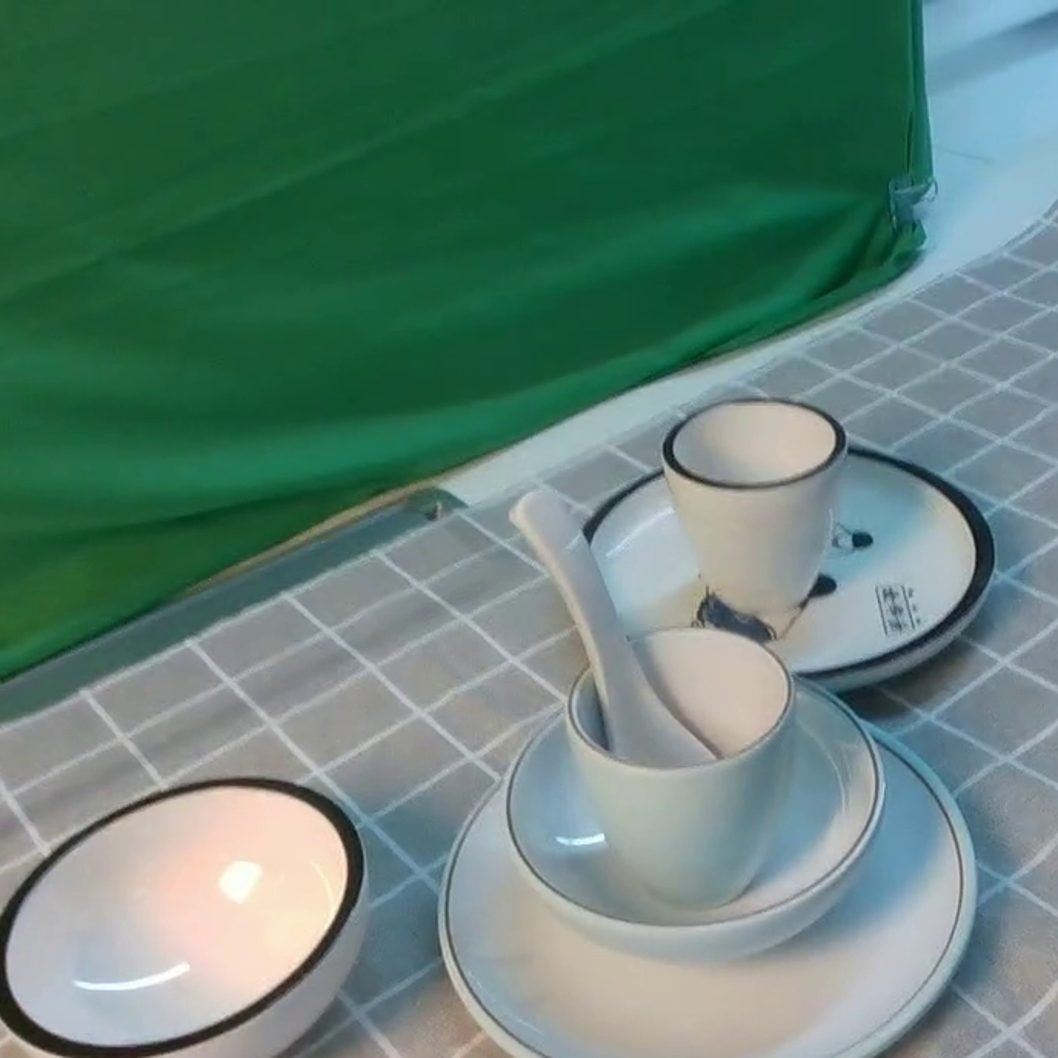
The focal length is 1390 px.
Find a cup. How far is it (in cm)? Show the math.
Pixel: (689, 817)
Edges: (579, 774), (790, 762)
Size in the image = sqrt((790 - 579)^2 + (774 - 762)^2) = 211 px
Physical size ≈ 6.6 cm
Depth = focal length * physical size / size in the image = 1390 * 6.6 / 211 = 43.5 cm
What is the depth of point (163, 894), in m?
0.464
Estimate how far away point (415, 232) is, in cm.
69.0
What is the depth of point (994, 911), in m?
0.476
